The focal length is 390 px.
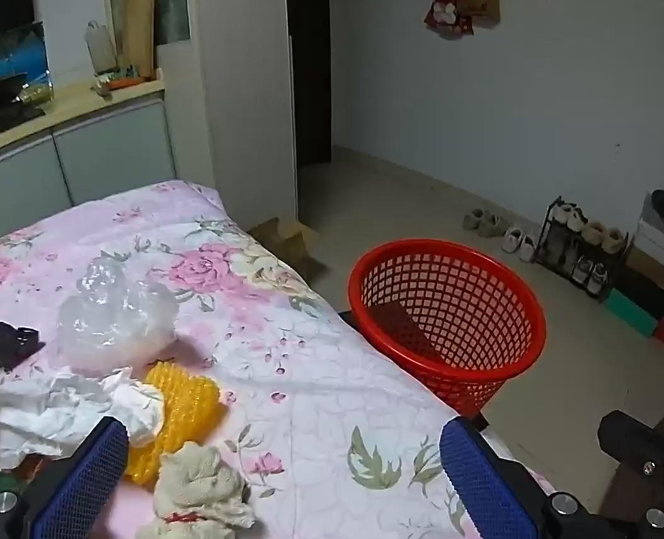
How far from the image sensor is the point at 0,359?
23.5cm

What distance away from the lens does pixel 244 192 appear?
120.2cm

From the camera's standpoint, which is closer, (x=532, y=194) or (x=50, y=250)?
(x=50, y=250)

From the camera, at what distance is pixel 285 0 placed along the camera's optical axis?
97.2 cm

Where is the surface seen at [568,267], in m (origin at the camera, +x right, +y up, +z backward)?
(1.089, 0.042, -1.546)

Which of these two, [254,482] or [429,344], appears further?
[429,344]

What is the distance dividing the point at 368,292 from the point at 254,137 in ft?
2.853

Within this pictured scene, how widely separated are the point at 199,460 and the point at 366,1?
2.431 metres

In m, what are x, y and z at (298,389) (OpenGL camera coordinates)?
(-0.021, -0.079, -0.248)

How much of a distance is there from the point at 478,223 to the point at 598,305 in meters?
0.719

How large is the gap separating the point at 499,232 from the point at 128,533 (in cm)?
196.0

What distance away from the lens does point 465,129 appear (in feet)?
6.300

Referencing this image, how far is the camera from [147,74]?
3.494ft

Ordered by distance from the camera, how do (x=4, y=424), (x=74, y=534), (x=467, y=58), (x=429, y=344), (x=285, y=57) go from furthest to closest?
1. (x=467, y=58)
2. (x=285, y=57)
3. (x=429, y=344)
4. (x=4, y=424)
5. (x=74, y=534)

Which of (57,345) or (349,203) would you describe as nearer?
(57,345)

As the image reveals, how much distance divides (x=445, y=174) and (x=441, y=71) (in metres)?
0.600

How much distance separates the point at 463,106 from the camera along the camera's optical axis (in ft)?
6.103

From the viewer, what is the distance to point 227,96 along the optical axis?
1003 mm

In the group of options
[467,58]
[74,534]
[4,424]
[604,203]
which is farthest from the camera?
[467,58]

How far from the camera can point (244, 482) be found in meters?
0.192

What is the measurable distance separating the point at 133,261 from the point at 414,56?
6.736 feet

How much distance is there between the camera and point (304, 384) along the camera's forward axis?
0.834 ft

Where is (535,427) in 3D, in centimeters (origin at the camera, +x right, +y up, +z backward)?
(62.0, -44.0, -97.2)
